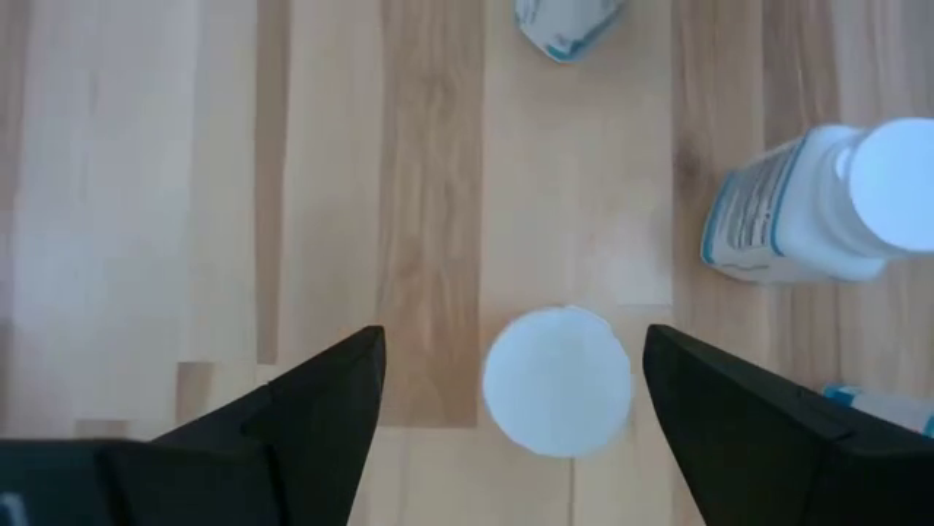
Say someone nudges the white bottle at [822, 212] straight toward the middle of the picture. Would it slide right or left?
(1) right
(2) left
2
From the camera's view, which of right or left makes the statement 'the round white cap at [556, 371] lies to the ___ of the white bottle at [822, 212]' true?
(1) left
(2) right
1
